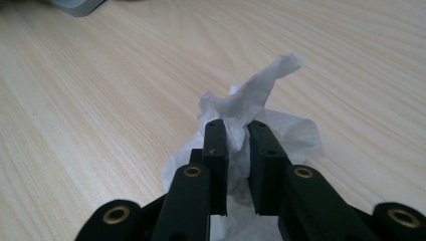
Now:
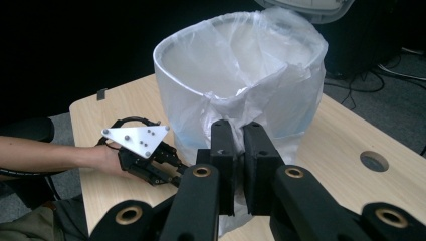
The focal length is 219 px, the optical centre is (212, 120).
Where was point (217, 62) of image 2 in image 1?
out of view
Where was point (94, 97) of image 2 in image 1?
out of view
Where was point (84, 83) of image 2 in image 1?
out of view
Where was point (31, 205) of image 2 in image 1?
out of view
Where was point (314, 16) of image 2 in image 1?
out of view
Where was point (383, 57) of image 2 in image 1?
out of view
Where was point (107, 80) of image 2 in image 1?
out of view
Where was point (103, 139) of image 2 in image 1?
out of view
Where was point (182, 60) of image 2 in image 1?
out of view
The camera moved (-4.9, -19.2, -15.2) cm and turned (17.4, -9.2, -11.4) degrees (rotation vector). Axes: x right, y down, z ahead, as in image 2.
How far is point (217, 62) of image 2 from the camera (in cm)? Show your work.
In image 1: out of view, so can't triangulate
Depth ≈ 36.2 cm
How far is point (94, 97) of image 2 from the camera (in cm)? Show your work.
In image 1: out of view, so can't triangulate
Depth ≈ 61.7 cm
